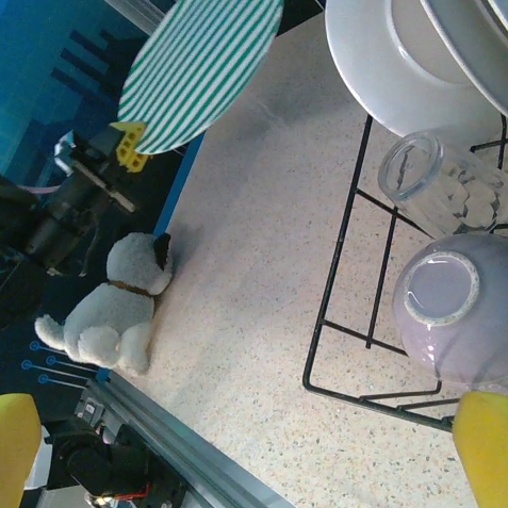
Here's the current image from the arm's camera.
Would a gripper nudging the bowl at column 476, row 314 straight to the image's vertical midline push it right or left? left
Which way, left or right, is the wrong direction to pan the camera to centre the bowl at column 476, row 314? left
